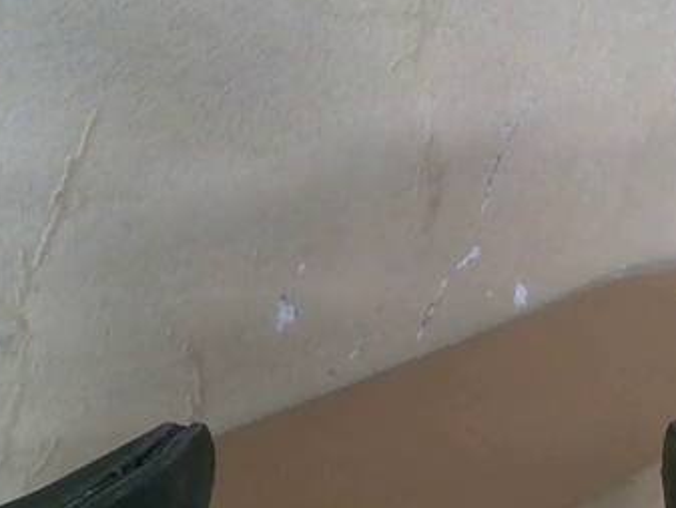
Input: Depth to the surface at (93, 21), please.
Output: 19.3 centimetres
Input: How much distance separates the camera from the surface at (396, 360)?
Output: 23.7 centimetres
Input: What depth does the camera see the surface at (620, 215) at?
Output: 25.6 centimetres
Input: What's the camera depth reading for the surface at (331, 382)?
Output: 23.1 centimetres
